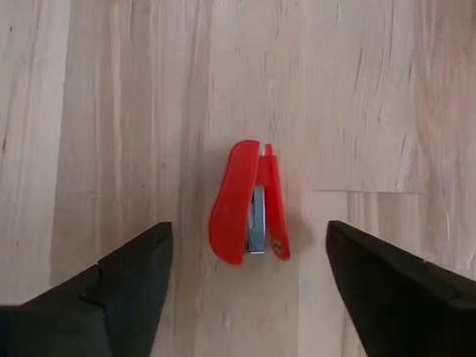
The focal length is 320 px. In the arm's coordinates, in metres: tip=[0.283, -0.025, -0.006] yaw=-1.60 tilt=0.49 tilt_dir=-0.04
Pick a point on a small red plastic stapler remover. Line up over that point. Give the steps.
Small red plastic stapler remover: at (248, 211)
Spot straight below the gripper: (255, 232)
Offset right in the picture ≈ -0.003 m
Offset up in the picture ≈ 0.007 m
Picture right, in the arm's axes = (cos(yaw), sin(yaw)) = (cos(-1.60), sin(-1.60)) = (-0.029, -1.000)
Picture up, in the arm's axes = (-sin(yaw), cos(yaw)) = (1.000, -0.029)
Move = offset right * picture right + offset up * picture up = -0.003 * (-0.029, -1.000) + 0.007 * (1.000, -0.029) = (0.007, 0.003) m
Goal = tip + move = (0.283, -0.025) + (0.007, 0.003) = (0.290, -0.022) m
Distance to move = sqrt(0.007^2 + 0.003^2) = 0.008 m
Lined up already (within 0.02 m)? 0.008 < 0.02, so yes
